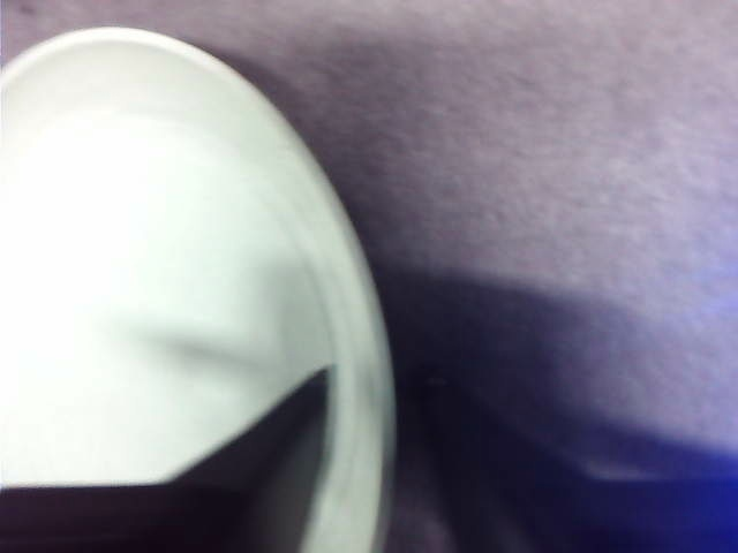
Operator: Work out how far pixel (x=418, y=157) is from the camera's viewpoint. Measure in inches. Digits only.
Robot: 5
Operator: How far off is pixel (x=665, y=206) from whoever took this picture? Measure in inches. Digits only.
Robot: 4
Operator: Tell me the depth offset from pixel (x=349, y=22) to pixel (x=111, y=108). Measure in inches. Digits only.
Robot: 1
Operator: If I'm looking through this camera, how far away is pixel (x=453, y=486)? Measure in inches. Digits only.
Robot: 4
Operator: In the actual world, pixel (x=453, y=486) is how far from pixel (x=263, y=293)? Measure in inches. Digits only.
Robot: 3
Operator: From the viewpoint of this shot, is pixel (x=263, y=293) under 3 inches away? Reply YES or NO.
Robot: NO.
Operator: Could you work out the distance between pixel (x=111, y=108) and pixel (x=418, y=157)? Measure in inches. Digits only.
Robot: 4
